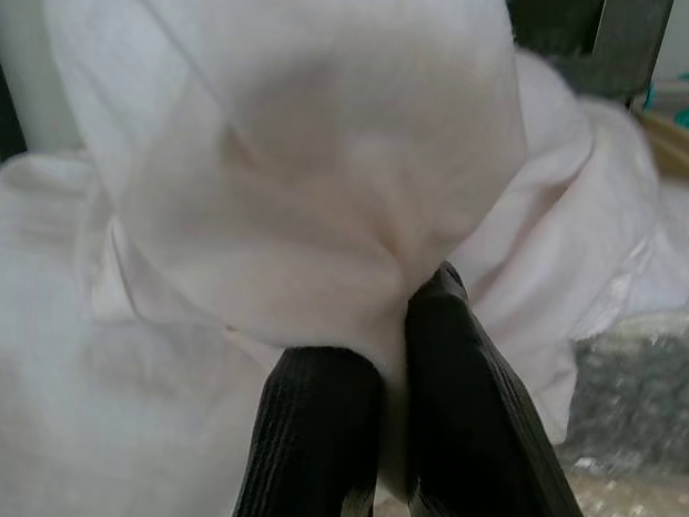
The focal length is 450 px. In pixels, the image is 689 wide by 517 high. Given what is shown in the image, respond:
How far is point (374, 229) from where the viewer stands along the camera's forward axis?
6.6 centimetres

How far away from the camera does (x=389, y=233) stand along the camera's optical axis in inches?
2.63

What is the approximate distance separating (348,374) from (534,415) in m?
0.026

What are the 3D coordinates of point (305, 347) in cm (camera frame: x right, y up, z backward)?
(-0.5, -1.2, -6.2)

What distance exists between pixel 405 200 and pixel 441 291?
0.015m

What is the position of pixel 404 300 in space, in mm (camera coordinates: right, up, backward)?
(9, -6, -67)

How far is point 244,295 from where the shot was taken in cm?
6.4

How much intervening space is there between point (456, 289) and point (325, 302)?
0.81 inches

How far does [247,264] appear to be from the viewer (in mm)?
64

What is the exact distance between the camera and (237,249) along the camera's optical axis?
0.065 meters

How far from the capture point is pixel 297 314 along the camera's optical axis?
0.206ft

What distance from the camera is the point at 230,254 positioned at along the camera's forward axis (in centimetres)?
6.5

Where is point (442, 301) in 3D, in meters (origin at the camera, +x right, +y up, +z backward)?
(0.014, -0.006, -0.067)

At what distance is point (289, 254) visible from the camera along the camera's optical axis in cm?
6.3

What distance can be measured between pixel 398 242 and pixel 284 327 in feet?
0.068

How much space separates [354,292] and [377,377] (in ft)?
0.041

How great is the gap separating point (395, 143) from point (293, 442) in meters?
0.042

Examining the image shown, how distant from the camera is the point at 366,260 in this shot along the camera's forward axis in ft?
0.210
